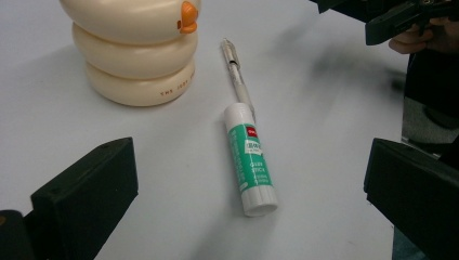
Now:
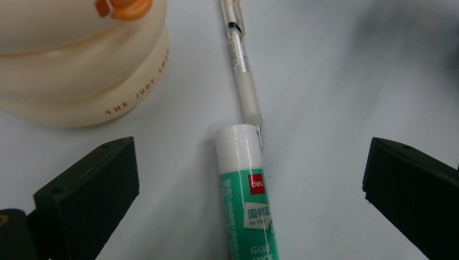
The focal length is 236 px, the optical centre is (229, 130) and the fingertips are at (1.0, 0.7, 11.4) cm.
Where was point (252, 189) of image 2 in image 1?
[249, 133]
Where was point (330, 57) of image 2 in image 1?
[297, 82]
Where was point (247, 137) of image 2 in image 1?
[243, 108]
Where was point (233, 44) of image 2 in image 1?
[233, 71]
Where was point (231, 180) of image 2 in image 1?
[235, 130]
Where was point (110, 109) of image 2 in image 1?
[163, 92]
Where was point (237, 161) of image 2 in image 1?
[238, 120]
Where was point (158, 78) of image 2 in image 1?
[189, 82]
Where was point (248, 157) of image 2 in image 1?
[244, 116]
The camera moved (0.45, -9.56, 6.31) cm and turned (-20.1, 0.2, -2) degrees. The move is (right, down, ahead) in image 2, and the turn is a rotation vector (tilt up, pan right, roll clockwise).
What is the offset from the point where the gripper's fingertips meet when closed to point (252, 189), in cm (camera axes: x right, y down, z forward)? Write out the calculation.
In image 1: (249, 133)
Lens distortion: small
Without the rotation = (249, 133) rotated by (20.1, -0.2, 2) degrees = (251, 48)
Shift in y = 48 − 189 = -141 px
Pixels from centre = 48 − 130 = -82 px
Depth = (focal length × move down − pixels from centre × move ahead) ÷ shift = (236 × (-9.56) − (-82) × 6.31) ÷ (-141) = (-2256.16 − (-517.42)) ÷ (-141) = -1738.74 ÷ (-141) = 12.3 cm
Right of the camera = (x − centre x) × depth ÷ focal length = (252 − 229) × 12.3 ÷ 236 = 1.2 cm
Down from the camera = (y − centre y) × depth ÷ focal length = (189 − 130) × 12.3 ÷ 236 = 3.1 cm
From the fingertips = (right, down, depth) − fingertips = (1.2, 3.1, 12.3) − (1.0, 0.7, 11.4) = (0.2, 2.4, 0.9) cm
Between the fingers? no
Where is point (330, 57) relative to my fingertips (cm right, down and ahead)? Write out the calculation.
In image 1: (297, 82)
Lens distortion: small
Without the rotation = (297, 82) rotated by (20.1, -0.2, 2) degrees = (310, -12)
Shift in y = -12 − 57 = -69 px
Pixels from centre = -12 − 130 = -142 px
Depth = (focal length × move down − pixels from centre × move ahead) ÷ shift = (236 × (-9.56) − (-142) × 6.31) ÷ (-69) = (-2256.16 − (-896.02)) ÷ (-69) = -1360.14 ÷ (-69) = 19.7 cm
Right of the camera = (x − centre x) × depth ÷ focal length = (330 − 229) × 19.7 ÷ 236 = 8.4 cm
Down from the camera = (y − centre y) × depth ÷ focal length = (57 − 130) × 19.7 ÷ 236 = -6.1 cm
From the fingertips = (right, down, depth) − fingertips = (8.4, -6.1, 19.7) − (1.0, 0.7, 11.4) = (7.4, -6.8, 8.3) cm
Between the fingers? no
